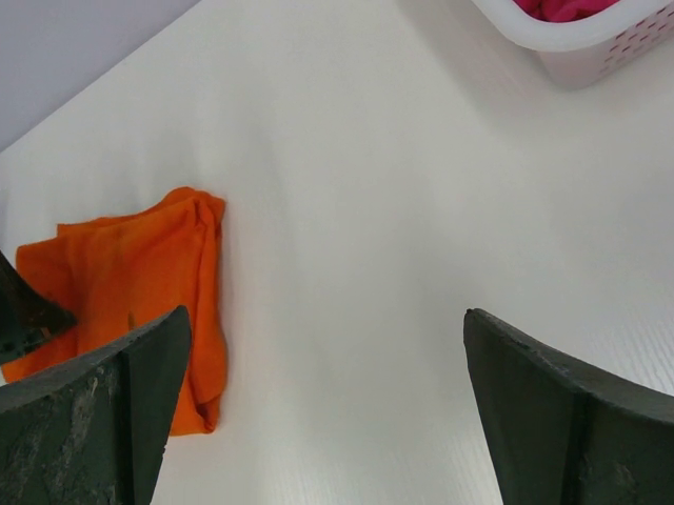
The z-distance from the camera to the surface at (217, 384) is 36 centimeters.
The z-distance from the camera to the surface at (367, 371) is 32 centimeters.
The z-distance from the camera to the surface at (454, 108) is 34 centimeters.
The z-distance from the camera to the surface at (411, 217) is 33 centimeters.
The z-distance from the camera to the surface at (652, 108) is 28 centimeters.
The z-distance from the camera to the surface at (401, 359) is 31 centimeters.
